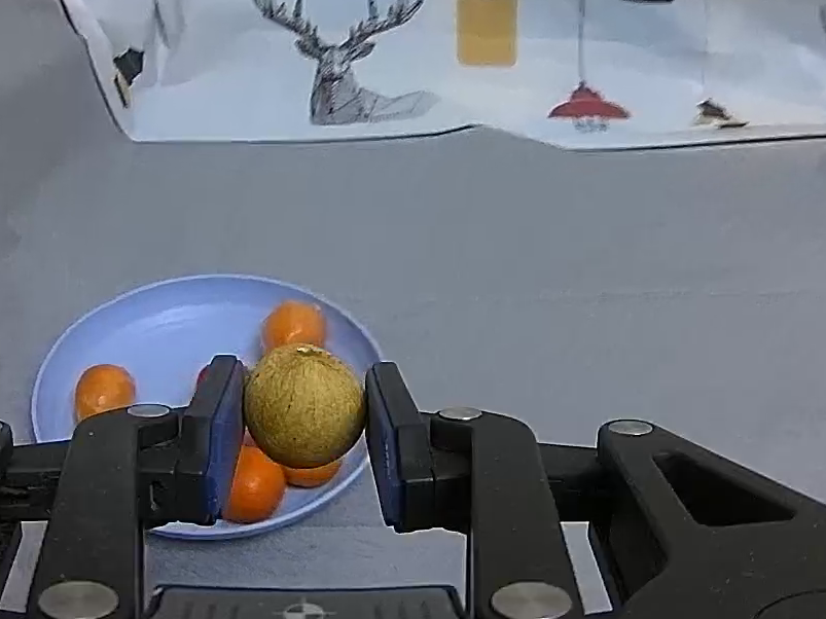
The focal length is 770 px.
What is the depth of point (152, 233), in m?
0.564
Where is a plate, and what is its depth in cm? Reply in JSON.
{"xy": [162, 332], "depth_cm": 46.0}
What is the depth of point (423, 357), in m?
0.454
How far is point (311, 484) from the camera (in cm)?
36.3
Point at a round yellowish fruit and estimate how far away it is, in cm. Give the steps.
Position in the image: (304, 397)
Edges: (304, 344), (304, 468)
Size in pixels = 468 − 344 = 124 px
Physical size ≈ 2.1 cm
Depth = focal length × physical size / size in pixels = 770 × 2.1 / 124 = 13.0 cm
